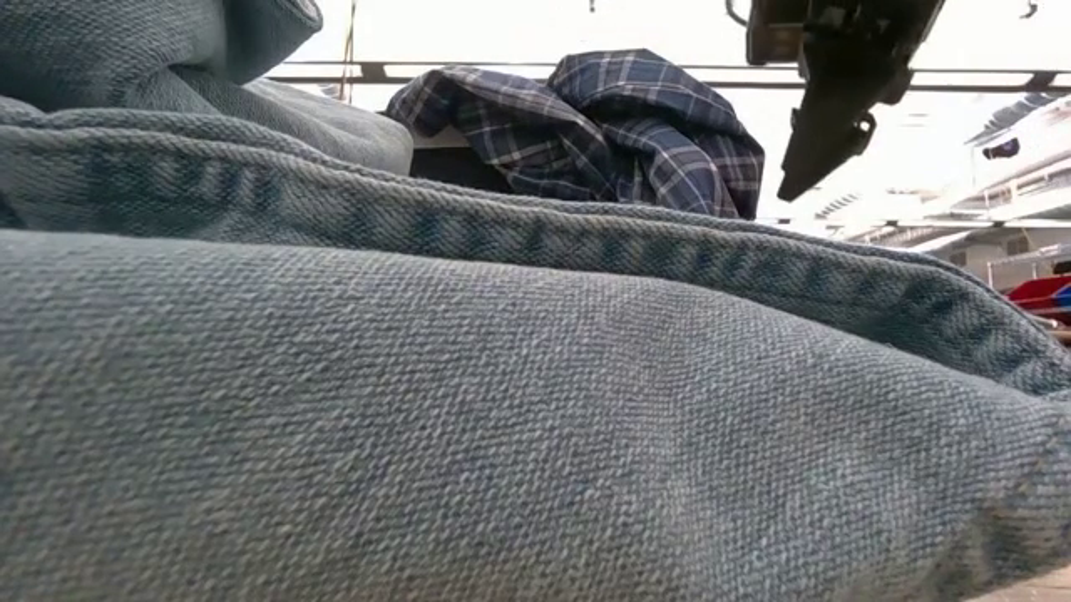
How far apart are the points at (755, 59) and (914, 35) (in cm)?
13.7
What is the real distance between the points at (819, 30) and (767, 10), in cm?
3.7
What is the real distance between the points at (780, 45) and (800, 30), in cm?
2.1
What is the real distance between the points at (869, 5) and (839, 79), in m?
0.054
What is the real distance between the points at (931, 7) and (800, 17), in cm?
10.0
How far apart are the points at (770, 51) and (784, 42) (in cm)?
1.3
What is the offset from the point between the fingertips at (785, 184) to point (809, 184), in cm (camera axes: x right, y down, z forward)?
2.5, -0.4, 1.8
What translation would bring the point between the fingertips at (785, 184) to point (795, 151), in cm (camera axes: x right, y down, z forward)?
-0.7, -1.5, -2.9
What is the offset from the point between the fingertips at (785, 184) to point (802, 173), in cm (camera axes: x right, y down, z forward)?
2.2, -1.3, 2.2
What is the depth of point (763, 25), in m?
0.375
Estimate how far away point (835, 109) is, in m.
0.336
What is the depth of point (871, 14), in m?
0.293
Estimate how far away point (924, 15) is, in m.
0.278
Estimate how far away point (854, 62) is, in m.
0.322
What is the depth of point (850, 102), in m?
0.330
